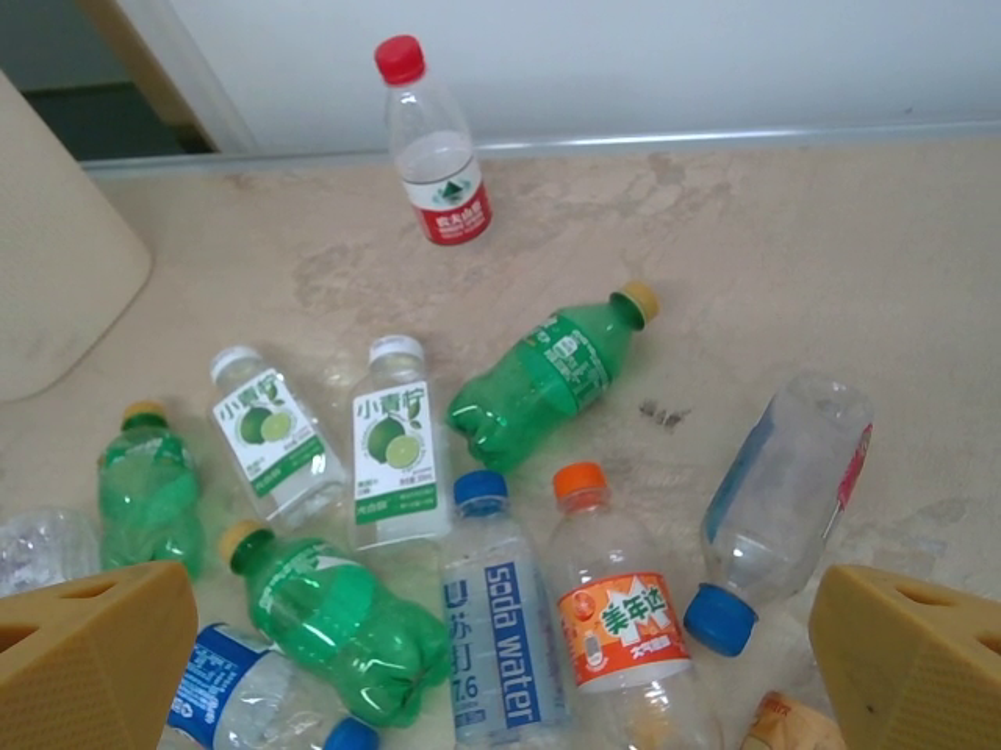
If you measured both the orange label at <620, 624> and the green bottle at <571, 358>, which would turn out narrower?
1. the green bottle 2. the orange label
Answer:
2.
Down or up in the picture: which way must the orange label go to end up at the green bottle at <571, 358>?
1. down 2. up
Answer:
2.
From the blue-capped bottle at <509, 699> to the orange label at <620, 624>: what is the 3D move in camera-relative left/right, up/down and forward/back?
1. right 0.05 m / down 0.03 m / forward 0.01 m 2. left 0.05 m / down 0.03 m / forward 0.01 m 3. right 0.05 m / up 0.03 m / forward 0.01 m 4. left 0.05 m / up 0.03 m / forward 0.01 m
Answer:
3.
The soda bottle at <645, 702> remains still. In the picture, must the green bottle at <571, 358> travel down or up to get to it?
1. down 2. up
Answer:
1.
